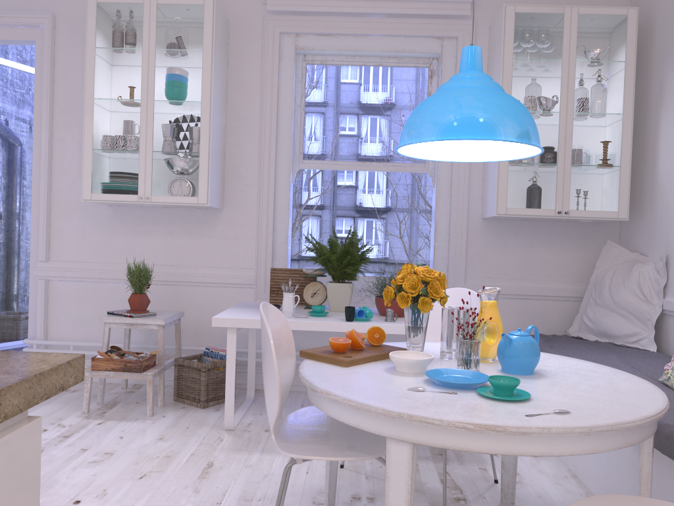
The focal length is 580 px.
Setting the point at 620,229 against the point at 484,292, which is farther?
the point at 620,229

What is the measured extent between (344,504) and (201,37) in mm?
2845

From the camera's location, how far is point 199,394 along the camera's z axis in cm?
356

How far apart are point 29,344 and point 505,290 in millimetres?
3396

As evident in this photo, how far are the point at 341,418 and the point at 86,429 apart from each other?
2064 mm

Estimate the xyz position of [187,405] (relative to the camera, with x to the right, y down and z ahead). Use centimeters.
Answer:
(-92, 94, 359)

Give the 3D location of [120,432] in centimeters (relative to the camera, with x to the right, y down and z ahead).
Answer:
(-114, 94, 306)

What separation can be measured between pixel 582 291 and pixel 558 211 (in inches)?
28.3

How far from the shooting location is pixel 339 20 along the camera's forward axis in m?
4.02

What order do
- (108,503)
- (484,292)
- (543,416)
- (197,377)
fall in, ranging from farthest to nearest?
(197,377)
(108,503)
(484,292)
(543,416)

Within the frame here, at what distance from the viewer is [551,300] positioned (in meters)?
4.02

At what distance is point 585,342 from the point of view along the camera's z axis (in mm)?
3545

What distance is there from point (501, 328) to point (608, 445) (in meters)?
0.72

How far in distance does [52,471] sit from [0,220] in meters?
3.05

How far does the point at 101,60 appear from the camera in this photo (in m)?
3.69

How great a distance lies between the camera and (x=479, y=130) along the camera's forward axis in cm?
202

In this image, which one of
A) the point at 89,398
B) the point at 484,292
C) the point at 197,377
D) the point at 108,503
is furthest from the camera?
the point at 197,377

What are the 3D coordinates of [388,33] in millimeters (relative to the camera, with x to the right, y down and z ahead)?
(352, -1513, 4023)

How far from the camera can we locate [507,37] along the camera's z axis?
3.61m

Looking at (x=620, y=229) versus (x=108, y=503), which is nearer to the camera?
(x=108, y=503)

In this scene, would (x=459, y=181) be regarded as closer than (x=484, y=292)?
No

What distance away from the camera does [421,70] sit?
417 centimetres

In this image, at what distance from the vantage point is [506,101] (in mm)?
2084
